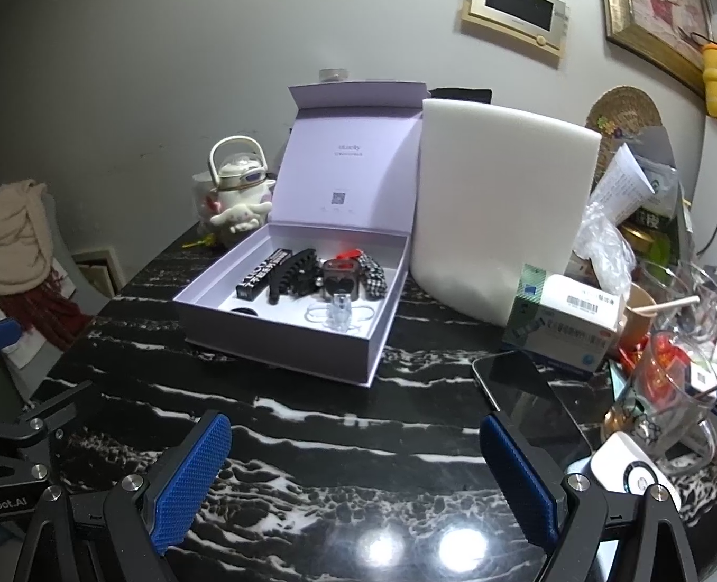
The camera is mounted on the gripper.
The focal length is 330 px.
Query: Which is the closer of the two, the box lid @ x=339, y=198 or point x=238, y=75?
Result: The box lid @ x=339, y=198, by the look of it.
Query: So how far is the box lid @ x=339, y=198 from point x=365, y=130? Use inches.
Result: roughly 4.9 inches
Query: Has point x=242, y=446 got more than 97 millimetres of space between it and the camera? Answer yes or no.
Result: yes
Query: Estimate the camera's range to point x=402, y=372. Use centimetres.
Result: Roughly 30.7 centimetres.
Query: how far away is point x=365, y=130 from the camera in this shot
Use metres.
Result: I'd estimate 0.472 metres.
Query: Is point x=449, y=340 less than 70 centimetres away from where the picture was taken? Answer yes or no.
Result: yes
